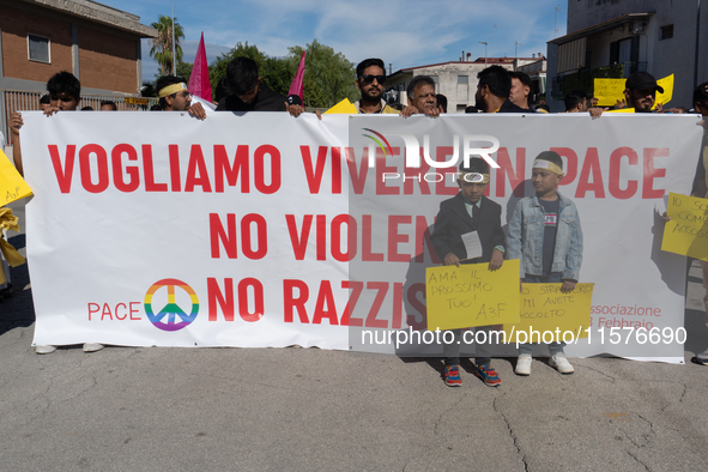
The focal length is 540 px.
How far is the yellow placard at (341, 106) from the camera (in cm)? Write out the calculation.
Opposite edges: (323, 113), (358, 113)
True size ≈ 29.4 cm
Size in pixels = 358 - 323 = 35 px
Depth = focal length · true size / size in pixels = 540 · 29.4 / 35 = 453.6 cm
